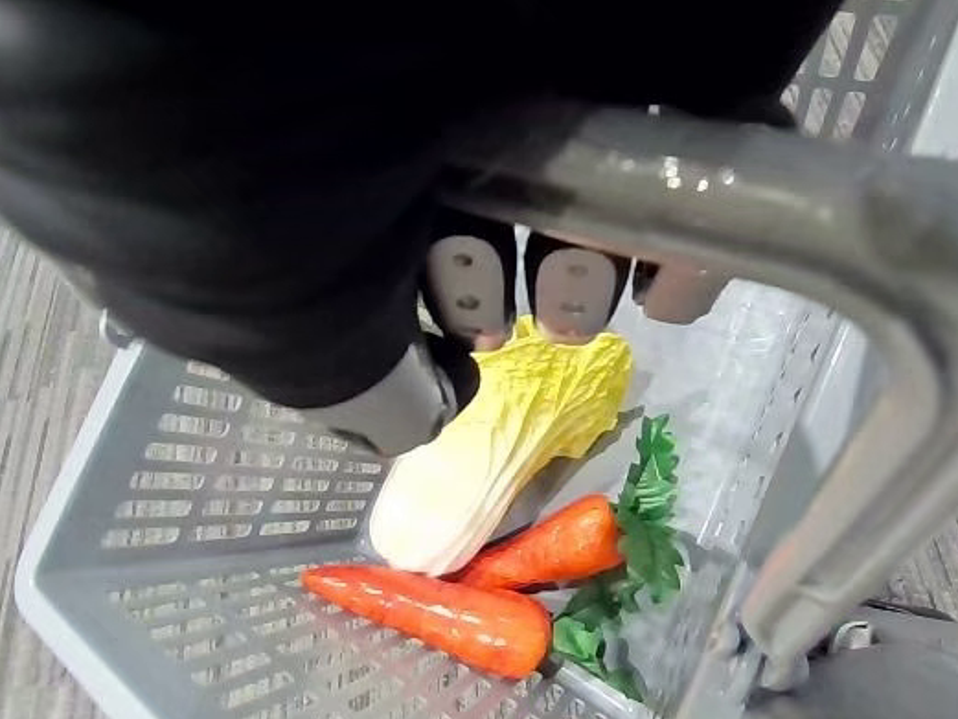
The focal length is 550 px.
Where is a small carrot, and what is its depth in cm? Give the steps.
Location: (456, 615)
Opposite edges: (313, 569), (547, 647)
Size in the image = sqrt((547 - 313)^2 + (647 - 569)^2) = 247 px
True size ≈ 13.8 cm
Depth = focal length * true size / size in the image = 550 * 13.8 / 247 = 30.7 cm
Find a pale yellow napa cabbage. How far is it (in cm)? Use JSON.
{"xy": [547, 399], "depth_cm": 30.5}
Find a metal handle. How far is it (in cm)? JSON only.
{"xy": [923, 251], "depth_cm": 4.8}
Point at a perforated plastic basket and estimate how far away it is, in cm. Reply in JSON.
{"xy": [195, 499], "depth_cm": 29.0}
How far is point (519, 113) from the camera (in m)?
0.06
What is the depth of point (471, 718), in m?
0.26
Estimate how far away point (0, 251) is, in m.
1.03
